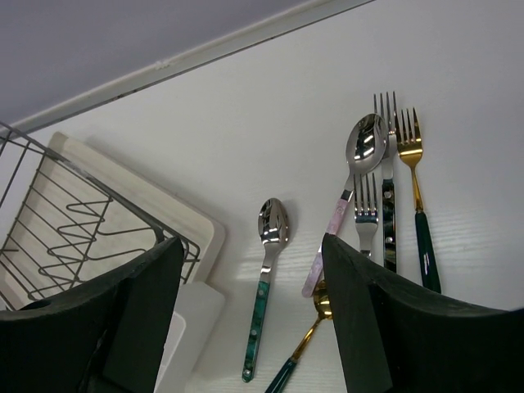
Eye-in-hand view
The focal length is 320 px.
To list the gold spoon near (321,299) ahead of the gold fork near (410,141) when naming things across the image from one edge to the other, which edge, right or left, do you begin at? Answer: Left.
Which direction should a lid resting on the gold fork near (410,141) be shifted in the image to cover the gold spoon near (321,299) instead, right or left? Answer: Left.
